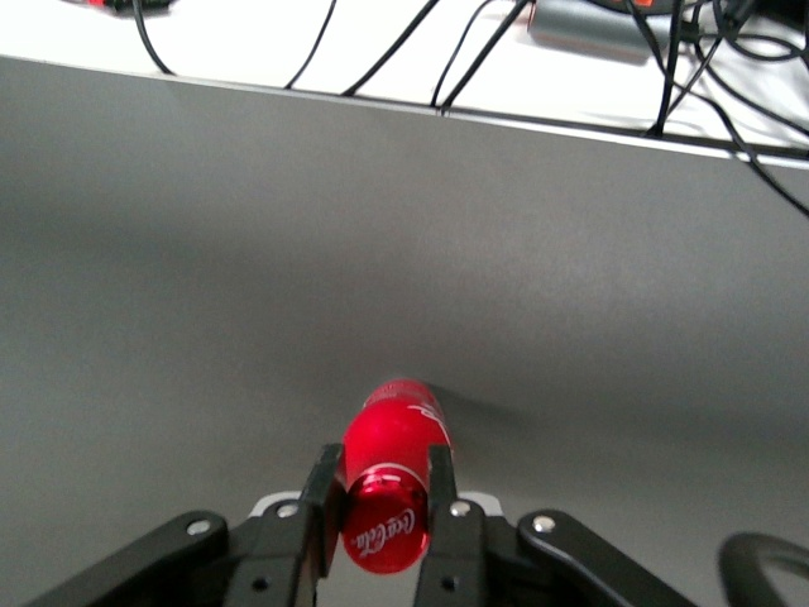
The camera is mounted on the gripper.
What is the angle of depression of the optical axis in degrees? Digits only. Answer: 86
